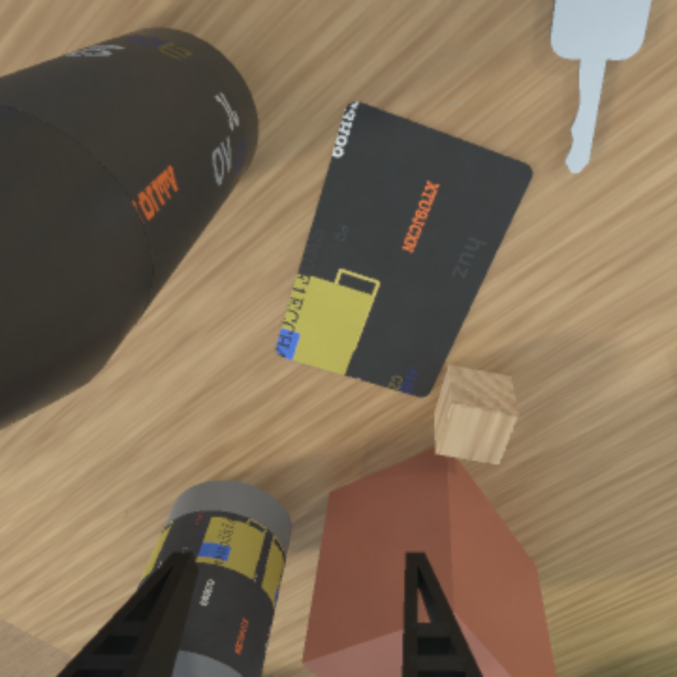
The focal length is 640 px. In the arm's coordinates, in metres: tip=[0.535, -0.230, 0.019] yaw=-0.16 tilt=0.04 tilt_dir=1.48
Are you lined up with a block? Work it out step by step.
Block: at (461, 561)
Going straight down, the gripper lands at: (352, 291)
Offset right in the picture ≈ 0.033 m
Offset up in the picture ≈ -0.069 m
Picture right, in the arm's axes = (cos(yaw), sin(yaw)) = (cos(-0.16), sin(-0.16)) = (0.987, -0.159)
Picture up, in the arm's axes = (-sin(yaw), cos(yaw)) = (0.159, 0.987)
Move = offset right * picture right + offset up * picture up = 0.033 * (0.987, -0.159) + (-0.069) * (0.159, 0.987) = (0.022, -0.073) m
Goal = tip + move = (0.535, -0.230) + (0.022, -0.073) = (0.557, -0.303) m
Distance to move = sqrt(0.022^2 + (-0.073)^2) = 0.076 m
Lined up (within 0.02 m)? 0.076 >= 0.02, so no
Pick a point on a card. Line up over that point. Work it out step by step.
Card: at (397, 249)
Going straight down, the gripper lands at: (352, 291)
Offset right in the picture ≈ 0.015 m
Offset up in the picture ≈ 0.015 m
Picture right, in the arm's axes = (cos(yaw), sin(yaw)) = (cos(-0.16), sin(-0.16)) = (0.987, -0.159)
Picture up, in the arm's axes = (-sin(yaw), cos(yaw)) = (0.159, 0.987)
Move = offset right * picture right + offset up * picture up = 0.015 * (0.987, -0.159) + 0.015 * (0.159, 0.987) = (0.017, 0.012) m
Goal = tip + move = (0.535, -0.230) + (0.017, 0.012) = (0.552, -0.218) m
Distance to move = sqrt(0.017^2 + 0.012^2) = 0.021 m
Already lined up (within 0.02 m)? 0.021 >= 0.02, so no
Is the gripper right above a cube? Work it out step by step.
Cube: at (474, 414)
Going straight down, the gripper lands at: (352, 291)
Offset right in the picture ≈ 0.037 m
Offset up in the picture ≈ -0.031 m
Picture right, in the arm's axes = (cos(yaw), sin(yaw)) = (cos(-0.16), sin(-0.16)) = (0.987, -0.159)
Picture up, in the arm's axes = (-sin(yaw), cos(yaw)) = (0.159, 0.987)
Move = offset right * picture right + offset up * picture up = 0.037 * (0.987, -0.159) + (-0.031) * (0.159, 0.987) = (0.032, -0.036) m
Goal = tip + move = (0.535, -0.230) + (0.032, -0.036) = (0.567, -0.266) m
Distance to move = sqrt(0.032^2 + (-0.036)^2) = 0.048 m
Lined up (within 0.02 m)? 0.048 >= 0.02, so no
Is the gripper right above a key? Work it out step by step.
Key: at (593, 46)
Going straight down, the gripper lands at: (352, 291)
Offset right in the picture ≈ 0.065 m
Offset up in the picture ≈ 0.069 m
Picture right, in the arm's axes = (cos(yaw), sin(yaw)) = (cos(-0.16), sin(-0.16)) = (0.987, -0.159)
Picture up, in the arm's axes = (-sin(yaw), cos(yaw)) = (0.159, 0.987)
Move = offset right * picture right + offset up * picture up = 0.065 * (0.987, -0.159) + 0.069 * (0.159, 0.987) = (0.075, 0.058) m
Goal = tip + move = (0.535, -0.230) + (0.075, 0.058) = (0.610, -0.172) m
Distance to move = sqrt(0.075^2 + 0.058^2) = 0.095 m
Lined up (within 0.02 m)? 0.095 >= 0.02, so no
